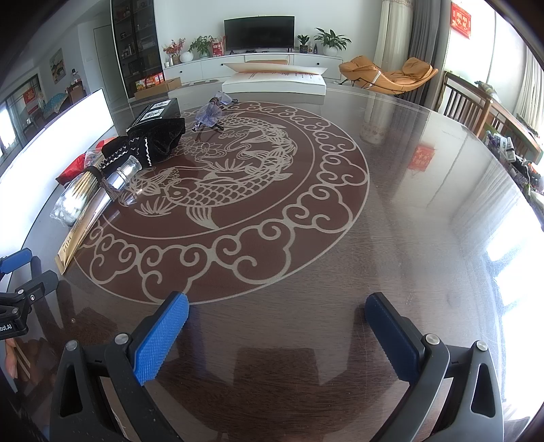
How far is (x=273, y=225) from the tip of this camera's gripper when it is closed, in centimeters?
4.6

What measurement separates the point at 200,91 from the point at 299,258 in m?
0.46

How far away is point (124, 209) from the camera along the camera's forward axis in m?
0.16

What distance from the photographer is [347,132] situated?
23.8 centimetres

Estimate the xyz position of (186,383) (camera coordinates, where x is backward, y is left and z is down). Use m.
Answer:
(-0.085, 0.048, 0.082)

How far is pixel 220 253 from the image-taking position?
0.13 metres

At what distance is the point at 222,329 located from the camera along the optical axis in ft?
0.35

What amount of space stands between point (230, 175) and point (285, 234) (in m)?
0.08

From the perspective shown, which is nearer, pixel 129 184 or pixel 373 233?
pixel 373 233

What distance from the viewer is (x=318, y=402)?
0.08 meters

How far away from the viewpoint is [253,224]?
0.485 feet

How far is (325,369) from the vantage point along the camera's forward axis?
0.09m

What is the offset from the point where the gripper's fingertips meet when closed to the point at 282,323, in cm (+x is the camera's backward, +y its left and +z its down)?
(2.1, -0.3, 1.3)

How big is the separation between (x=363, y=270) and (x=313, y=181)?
89 millimetres

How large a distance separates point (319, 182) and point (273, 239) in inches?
2.77

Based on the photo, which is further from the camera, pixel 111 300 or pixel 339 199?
pixel 339 199

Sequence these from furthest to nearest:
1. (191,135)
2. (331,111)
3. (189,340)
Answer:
(331,111), (191,135), (189,340)

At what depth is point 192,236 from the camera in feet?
0.47

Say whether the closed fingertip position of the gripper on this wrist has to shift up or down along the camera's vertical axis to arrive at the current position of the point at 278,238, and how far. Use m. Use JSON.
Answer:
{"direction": "up", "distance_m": 0.033}

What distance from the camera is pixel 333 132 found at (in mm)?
236

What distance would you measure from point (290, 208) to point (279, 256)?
1.68 inches

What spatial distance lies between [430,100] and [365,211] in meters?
2.53

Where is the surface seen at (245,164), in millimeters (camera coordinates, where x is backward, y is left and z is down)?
(-191, 28, -65)

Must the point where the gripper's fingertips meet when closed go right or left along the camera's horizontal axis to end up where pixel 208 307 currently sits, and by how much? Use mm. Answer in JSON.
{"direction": "left", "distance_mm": 40}

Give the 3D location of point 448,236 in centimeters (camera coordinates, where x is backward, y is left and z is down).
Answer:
(-14.2, -15.6, 0.3)

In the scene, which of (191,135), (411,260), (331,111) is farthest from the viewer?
(331,111)
